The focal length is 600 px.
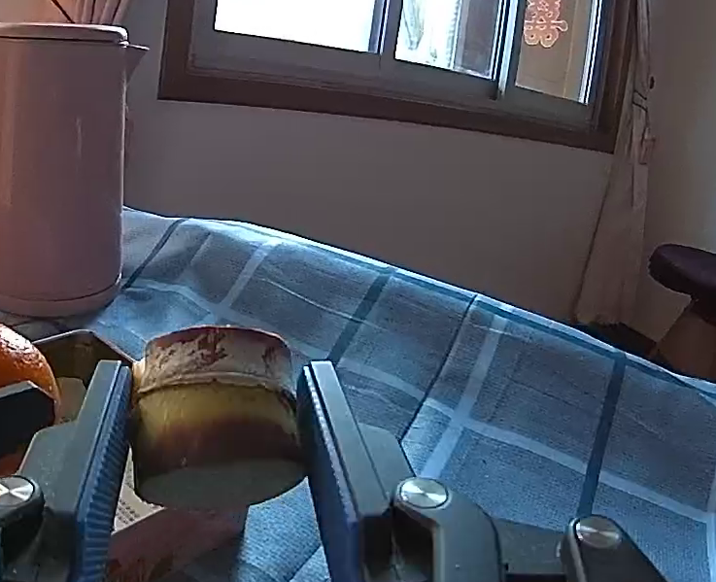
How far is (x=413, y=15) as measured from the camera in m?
1.561

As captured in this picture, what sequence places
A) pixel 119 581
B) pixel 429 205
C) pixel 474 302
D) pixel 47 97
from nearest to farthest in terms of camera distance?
pixel 119 581, pixel 47 97, pixel 474 302, pixel 429 205

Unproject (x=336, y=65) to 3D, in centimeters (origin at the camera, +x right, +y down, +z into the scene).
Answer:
(-3.9, -55.9, 142.1)

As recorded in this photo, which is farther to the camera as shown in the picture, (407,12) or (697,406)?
(407,12)

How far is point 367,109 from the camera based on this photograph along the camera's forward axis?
1.458m

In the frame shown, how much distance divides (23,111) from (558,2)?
2.100 meters

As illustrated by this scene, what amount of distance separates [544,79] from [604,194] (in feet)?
1.855

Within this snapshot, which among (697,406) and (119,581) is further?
(697,406)

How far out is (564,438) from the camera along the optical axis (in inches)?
15.46

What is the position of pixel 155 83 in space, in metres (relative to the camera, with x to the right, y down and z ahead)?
(-0.402, -0.423, 1.109)

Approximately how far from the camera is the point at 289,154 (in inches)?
54.05

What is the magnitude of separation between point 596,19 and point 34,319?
229.4 centimetres

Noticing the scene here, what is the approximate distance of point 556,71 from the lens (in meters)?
2.076

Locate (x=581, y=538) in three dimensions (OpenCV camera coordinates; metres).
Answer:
(0.034, 0.035, 0.077)

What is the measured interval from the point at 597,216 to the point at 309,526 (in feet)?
7.650

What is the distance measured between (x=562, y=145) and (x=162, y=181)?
145.9cm

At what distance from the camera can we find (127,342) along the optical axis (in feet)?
1.352

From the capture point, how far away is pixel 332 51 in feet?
4.589

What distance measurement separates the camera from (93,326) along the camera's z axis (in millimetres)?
428

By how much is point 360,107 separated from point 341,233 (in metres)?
0.331

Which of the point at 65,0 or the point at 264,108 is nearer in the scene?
the point at 65,0

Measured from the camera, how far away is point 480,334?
452mm

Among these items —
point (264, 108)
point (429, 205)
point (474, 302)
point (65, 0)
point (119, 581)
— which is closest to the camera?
point (119, 581)
